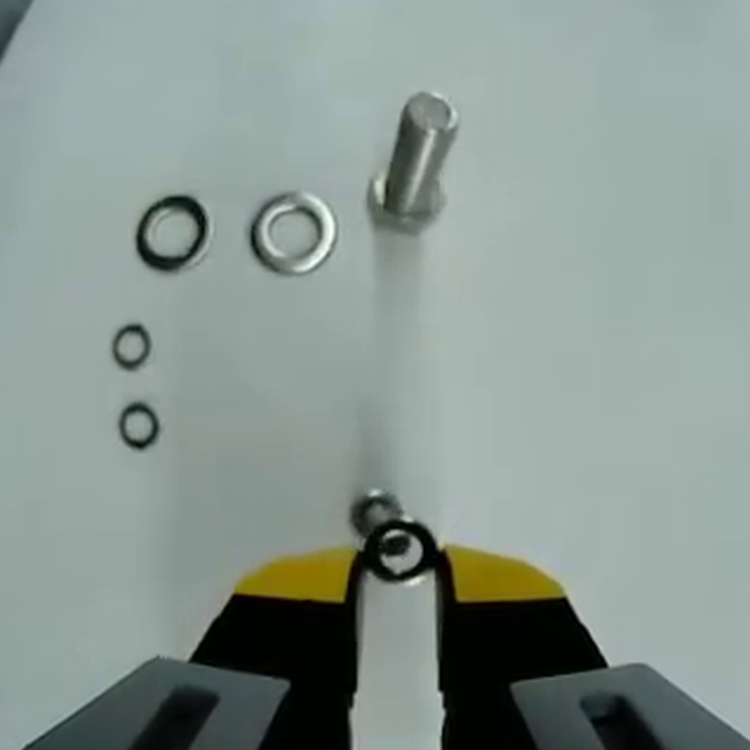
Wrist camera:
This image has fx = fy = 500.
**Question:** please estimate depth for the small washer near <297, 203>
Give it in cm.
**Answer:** About 20.5 centimeters.

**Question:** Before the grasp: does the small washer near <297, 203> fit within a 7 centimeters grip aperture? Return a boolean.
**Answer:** true

